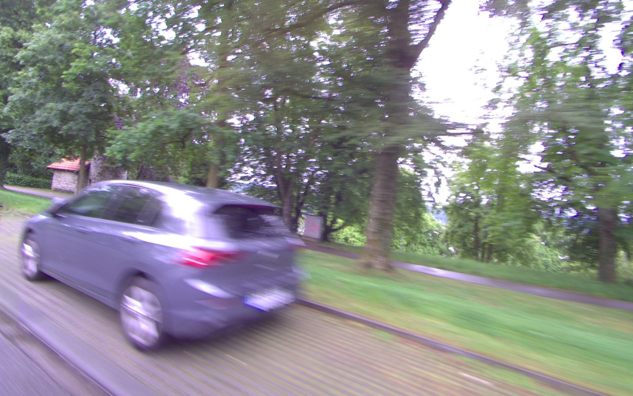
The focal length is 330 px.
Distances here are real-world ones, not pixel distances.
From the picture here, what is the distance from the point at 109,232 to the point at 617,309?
1320cm

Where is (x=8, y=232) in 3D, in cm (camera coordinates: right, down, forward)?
(-679, 54, 712)

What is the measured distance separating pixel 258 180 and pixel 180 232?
16.8 meters

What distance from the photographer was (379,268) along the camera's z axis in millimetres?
9128

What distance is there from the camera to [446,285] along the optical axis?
29.9ft

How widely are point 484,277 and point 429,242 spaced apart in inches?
1810

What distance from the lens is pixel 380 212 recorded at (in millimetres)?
9351

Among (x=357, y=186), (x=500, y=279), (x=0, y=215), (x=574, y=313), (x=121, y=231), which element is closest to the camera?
(x=121, y=231)

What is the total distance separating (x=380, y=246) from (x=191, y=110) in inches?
384

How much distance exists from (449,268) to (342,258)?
15.3 feet

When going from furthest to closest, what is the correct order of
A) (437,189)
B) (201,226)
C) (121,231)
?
(437,189) > (121,231) > (201,226)

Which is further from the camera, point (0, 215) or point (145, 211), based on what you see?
point (0, 215)

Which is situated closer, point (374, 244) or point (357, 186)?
point (374, 244)

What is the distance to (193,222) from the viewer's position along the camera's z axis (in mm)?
2854

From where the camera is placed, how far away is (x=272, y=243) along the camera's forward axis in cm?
324

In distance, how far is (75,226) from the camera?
3547 millimetres

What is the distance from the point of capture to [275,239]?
10.8ft

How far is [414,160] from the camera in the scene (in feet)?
67.4

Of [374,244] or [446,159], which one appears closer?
[374,244]

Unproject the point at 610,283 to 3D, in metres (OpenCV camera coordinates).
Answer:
(12.92, 3.27, 14.39)

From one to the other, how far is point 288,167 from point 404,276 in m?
10.8

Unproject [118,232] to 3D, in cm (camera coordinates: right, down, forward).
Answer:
(-194, 24, 316)

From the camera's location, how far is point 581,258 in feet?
65.3
